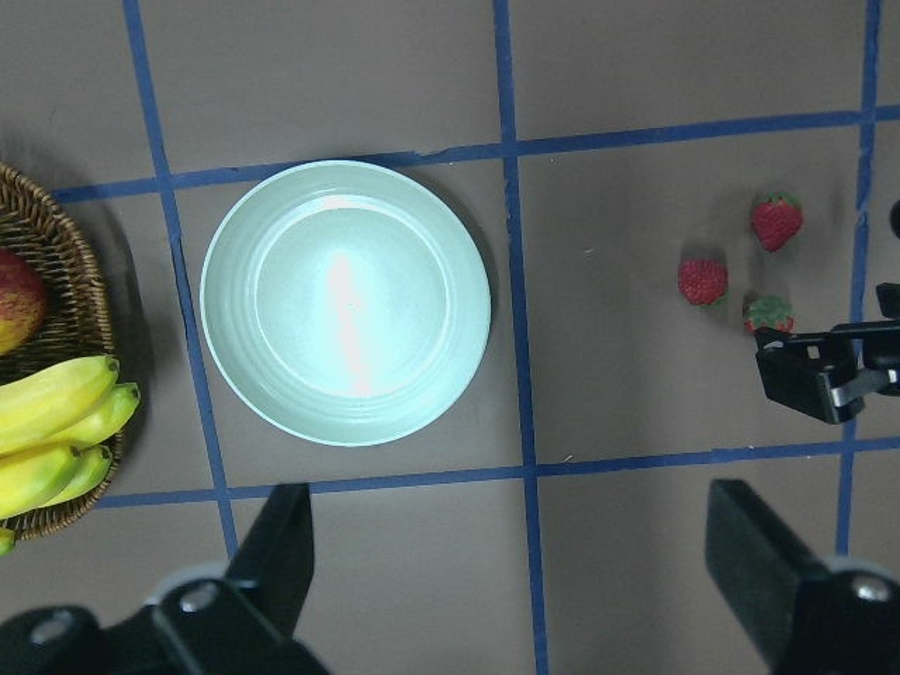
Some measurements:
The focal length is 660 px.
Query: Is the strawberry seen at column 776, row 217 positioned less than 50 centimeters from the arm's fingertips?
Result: yes
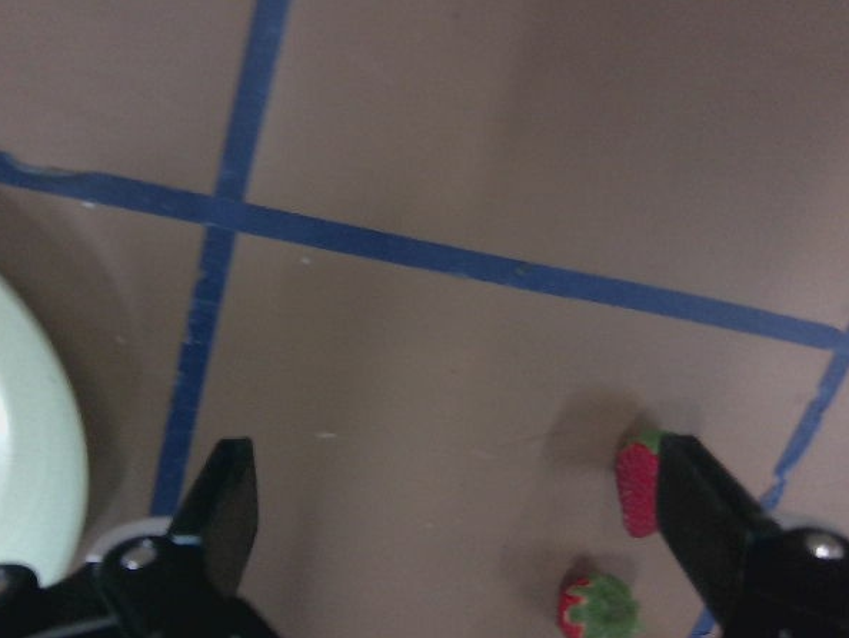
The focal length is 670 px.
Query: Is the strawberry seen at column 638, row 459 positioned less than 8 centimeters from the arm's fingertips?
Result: no
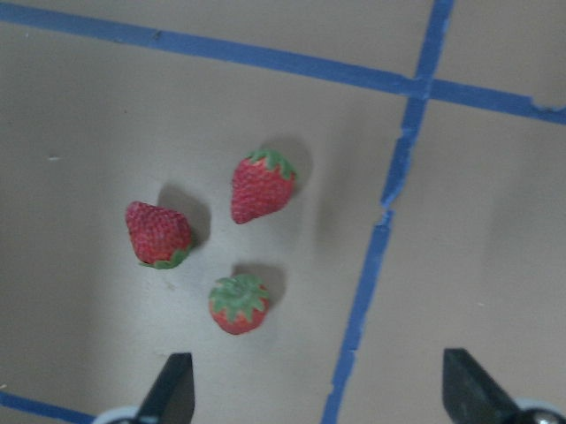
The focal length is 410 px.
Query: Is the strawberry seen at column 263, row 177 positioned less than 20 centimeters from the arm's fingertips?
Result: yes
